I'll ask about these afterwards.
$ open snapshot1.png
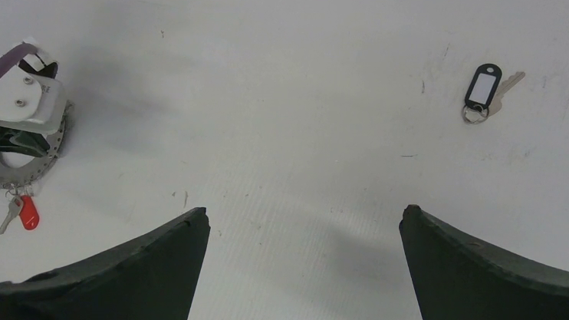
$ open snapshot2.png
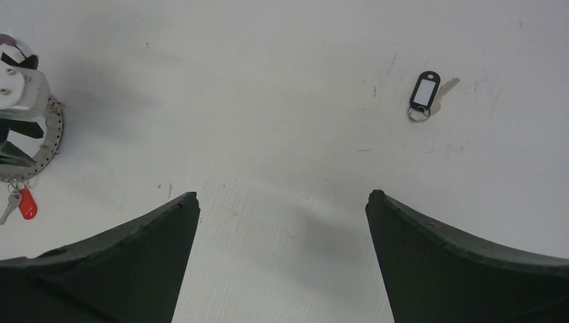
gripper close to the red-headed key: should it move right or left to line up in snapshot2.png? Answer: left
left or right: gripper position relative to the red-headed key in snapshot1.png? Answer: right
